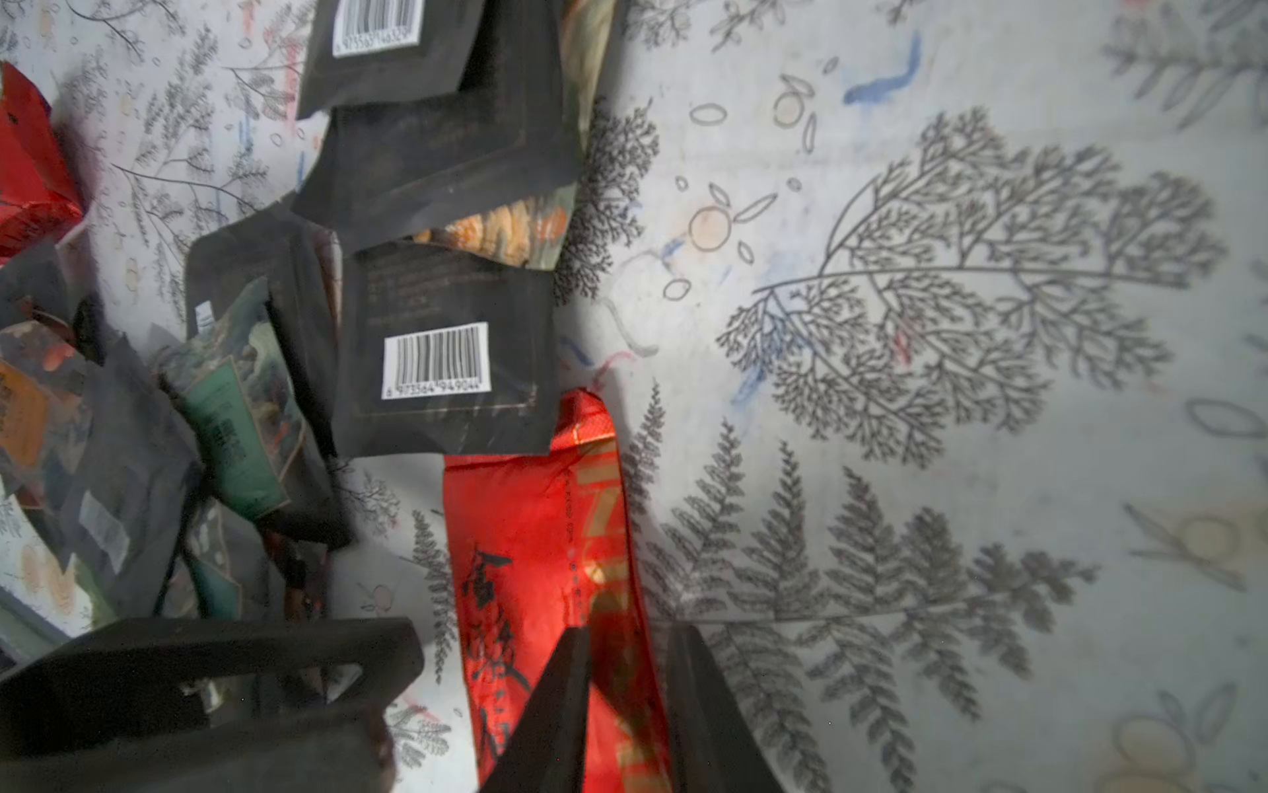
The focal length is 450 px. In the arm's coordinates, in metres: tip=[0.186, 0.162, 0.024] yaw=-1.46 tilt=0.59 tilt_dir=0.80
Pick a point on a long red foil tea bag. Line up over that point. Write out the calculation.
Long red foil tea bag: pixel (542, 548)
Where the gripper would land: (638, 639)
Offset right in the image ≈ -0.023 m
Offset up in the image ≈ 0.017 m
Image right, in the arm's axes = (cos(yaw), sin(yaw)) = (cos(-1.46), sin(-1.46)) = (0.111, -0.994)
Image up, in the arm's axes = (-sin(yaw), cos(yaw)) = (0.994, 0.111)
Move = offset right * image right + offset up * image up = -0.023 * (0.111, -0.994) + 0.017 * (0.994, 0.111) = (0.014, 0.025) m
Goal = tip + move = (0.186, 0.162) + (0.014, 0.025) = (0.200, 0.187) m
Length of the move = sqrt(0.014^2 + 0.025^2) = 0.029 m
Lined up to begin with (within 0.02 m)? 0.029 >= 0.02, so no
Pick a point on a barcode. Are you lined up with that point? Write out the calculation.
Barcode: pixel (446, 357)
Where the gripper would land: (638, 639)
Offset right in the image ≈ -0.052 m
Offset up in the image ≈ 0.059 m
Image right, in the arm's axes = (cos(yaw), sin(yaw)) = (cos(-1.46), sin(-1.46)) = (0.111, -0.994)
Image up, in the arm's axes = (-sin(yaw), cos(yaw)) = (0.994, 0.111)
Move = offset right * image right + offset up * image up = -0.052 * (0.111, -0.994) + 0.059 * (0.994, 0.111) = (0.053, 0.058) m
Goal = tip + move = (0.186, 0.162) + (0.053, 0.058) = (0.239, 0.220) m
Length of the move = sqrt(0.053^2 + 0.058^2) = 0.079 m
Lined up (within 0.02 m)? 0.079 >= 0.02, so no
